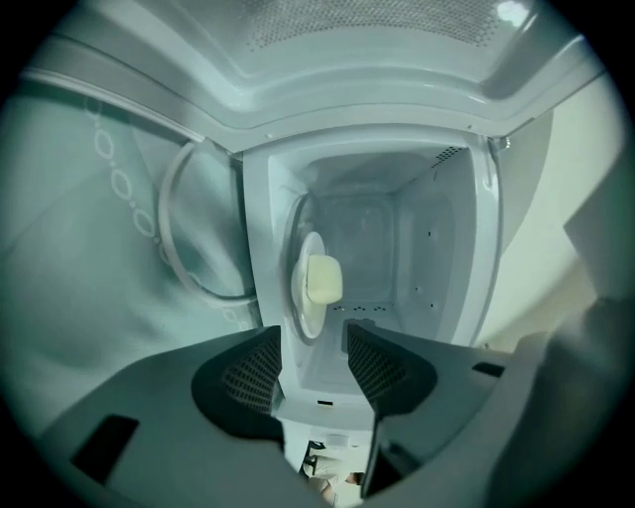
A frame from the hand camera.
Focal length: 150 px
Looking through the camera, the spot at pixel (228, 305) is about 12.8cm away.
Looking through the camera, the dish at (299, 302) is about 14.8cm away.
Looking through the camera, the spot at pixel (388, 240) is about 34.7cm away.
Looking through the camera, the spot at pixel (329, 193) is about 33.4cm away.
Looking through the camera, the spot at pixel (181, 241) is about 8.7cm away.
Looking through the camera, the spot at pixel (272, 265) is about 14.2cm away.
